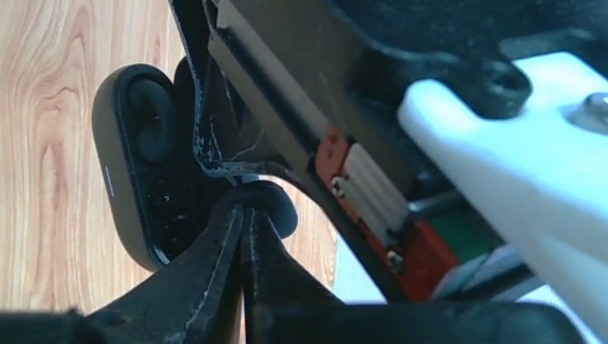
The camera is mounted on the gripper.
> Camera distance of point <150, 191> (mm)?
158 millimeters.
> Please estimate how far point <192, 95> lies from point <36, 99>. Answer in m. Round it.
0.26 meters.
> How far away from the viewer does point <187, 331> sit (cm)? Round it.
6 centimeters.
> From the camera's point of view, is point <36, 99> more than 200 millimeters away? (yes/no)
Yes.
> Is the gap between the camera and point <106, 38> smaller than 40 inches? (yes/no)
Yes.
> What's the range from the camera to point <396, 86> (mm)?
48 millimeters.
